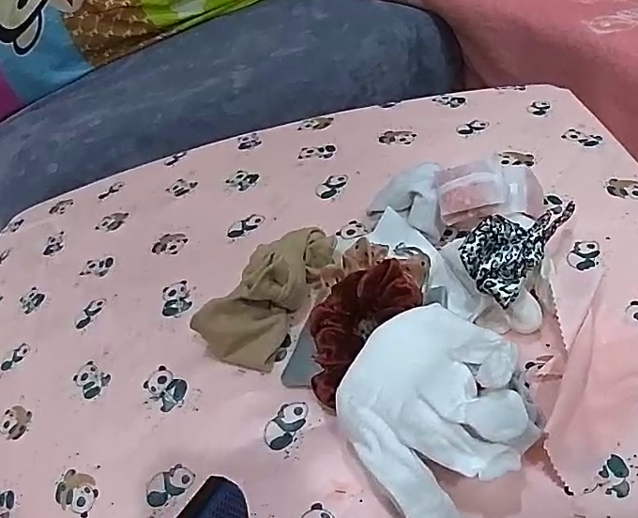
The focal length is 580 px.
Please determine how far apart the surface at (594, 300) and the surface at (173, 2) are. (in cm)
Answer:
93.1
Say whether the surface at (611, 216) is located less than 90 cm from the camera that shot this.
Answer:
yes
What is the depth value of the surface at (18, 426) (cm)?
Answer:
37.3
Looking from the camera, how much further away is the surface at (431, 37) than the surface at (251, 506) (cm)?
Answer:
54.8
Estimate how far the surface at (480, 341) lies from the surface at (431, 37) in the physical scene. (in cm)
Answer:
70.8
